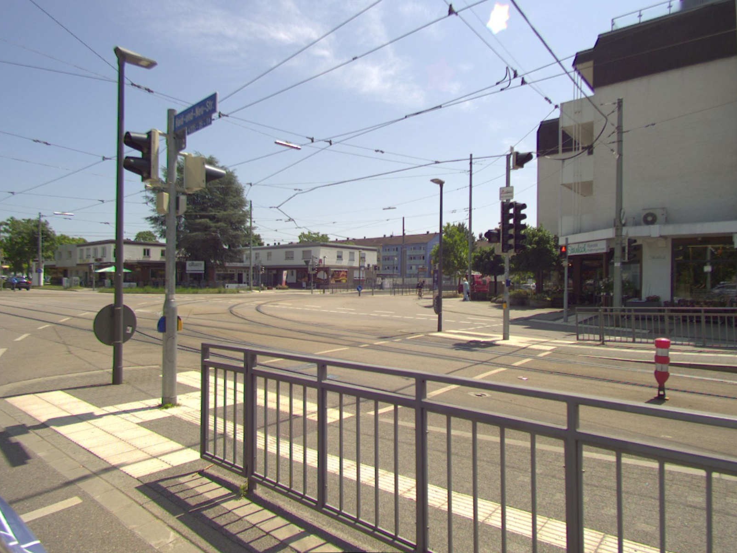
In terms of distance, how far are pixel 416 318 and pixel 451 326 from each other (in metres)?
3.60

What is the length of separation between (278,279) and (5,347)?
70.8 metres

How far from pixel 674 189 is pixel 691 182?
0.61 metres

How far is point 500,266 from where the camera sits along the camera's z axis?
1397 inches

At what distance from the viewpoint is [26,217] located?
77139 mm

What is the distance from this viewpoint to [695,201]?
61.2ft

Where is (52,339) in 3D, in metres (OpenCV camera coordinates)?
(-7.09, 1.39, 10.14)

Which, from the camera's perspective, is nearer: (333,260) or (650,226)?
(650,226)

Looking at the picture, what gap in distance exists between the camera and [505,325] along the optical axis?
651 inches

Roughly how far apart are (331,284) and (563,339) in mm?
60733

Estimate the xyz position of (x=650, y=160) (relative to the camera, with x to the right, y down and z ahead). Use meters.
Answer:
(11.82, -4.72, 19.60)

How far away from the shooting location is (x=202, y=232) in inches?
2354

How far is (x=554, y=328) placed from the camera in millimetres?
16084

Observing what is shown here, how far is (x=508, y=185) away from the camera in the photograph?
12.6 m

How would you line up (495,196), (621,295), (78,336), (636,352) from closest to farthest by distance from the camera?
(636,352) < (78,336) < (495,196) < (621,295)

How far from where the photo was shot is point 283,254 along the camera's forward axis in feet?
246

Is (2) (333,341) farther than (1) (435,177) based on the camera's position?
No

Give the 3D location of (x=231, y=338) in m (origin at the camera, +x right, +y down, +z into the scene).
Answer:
(-3.42, 1.51, 11.39)

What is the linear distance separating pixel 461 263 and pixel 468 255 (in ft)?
3.28

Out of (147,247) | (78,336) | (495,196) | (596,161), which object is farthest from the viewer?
(147,247)

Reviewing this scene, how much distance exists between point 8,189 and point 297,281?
55.1 metres

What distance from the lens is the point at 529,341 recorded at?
457 inches

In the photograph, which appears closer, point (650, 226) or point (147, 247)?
point (650, 226)
